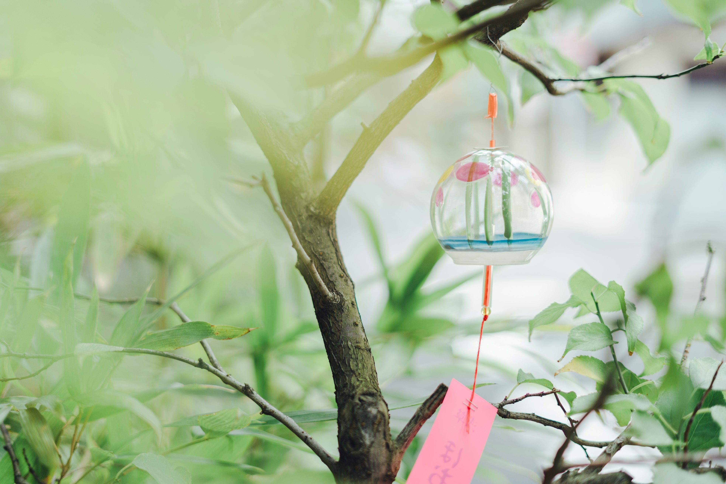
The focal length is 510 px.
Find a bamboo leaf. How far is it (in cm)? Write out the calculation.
Position in the image: (189, 335)
Edge pixels: (139, 342), (253, 328)
Span in pixels = √((253 − 139)² + (342 − 328)²) = 115 px
True span ≈ 7.1 cm
Distance from the camera = focal length × true span / span in pixels = 510 × 7.1 / 115 = 31.5 cm
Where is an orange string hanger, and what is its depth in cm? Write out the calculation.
Position in the image: (492, 115)
Edge pixels: (491, 147), (492, 92)
Span in pixels = √((492 − 491)² + (147 − 92)²) = 55 px
True span ≈ 4.2 cm
Distance from the camera = focal length × true span / span in pixels = 510 × 4.2 / 55 = 38.9 cm
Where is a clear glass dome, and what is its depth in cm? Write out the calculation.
Position in the image: (491, 209)
Edge pixels: (431, 210), (552, 207)
Span in pixels = √((552 − 431)² + (210 − 207)²) = 121 px
True span ≈ 8.4 cm
Distance from the camera = focal length × true span / span in pixels = 510 × 8.4 / 121 = 35.4 cm
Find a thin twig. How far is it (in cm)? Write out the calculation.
Position in the image: (247, 393)
Edge pixels: (126, 347), (337, 463)
Span in pixels = √((337 − 126)² + (463 − 347)²) = 241 px
True span ≈ 14.6 cm
Distance from the camera = focal length × true span / span in pixels = 510 × 14.6 / 241 = 30.9 cm
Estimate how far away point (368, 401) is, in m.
0.31
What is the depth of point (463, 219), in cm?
35.3
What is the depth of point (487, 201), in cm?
35.1
